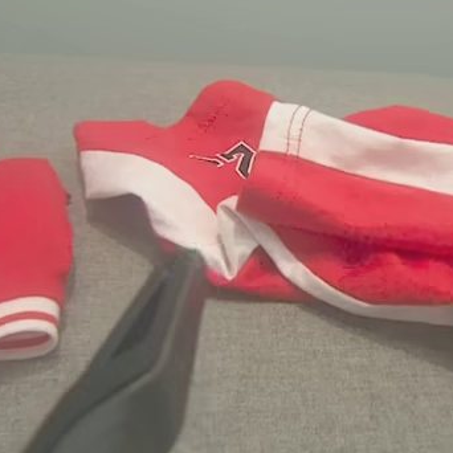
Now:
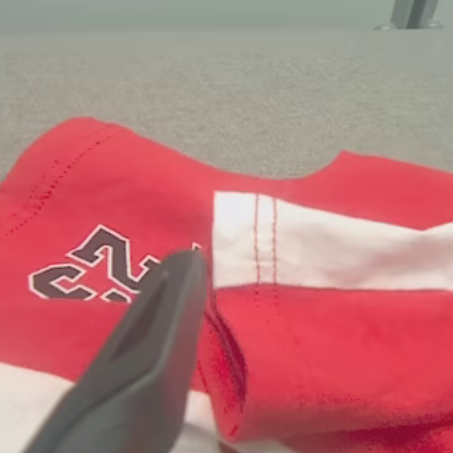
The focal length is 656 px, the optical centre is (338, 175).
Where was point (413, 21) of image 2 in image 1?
out of view
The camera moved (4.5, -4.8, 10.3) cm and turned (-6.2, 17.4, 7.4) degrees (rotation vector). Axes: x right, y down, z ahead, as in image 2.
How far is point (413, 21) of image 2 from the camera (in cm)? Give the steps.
Same point in image 1: out of view, so can't triangulate
Estimated depth ≈ 82.3 cm
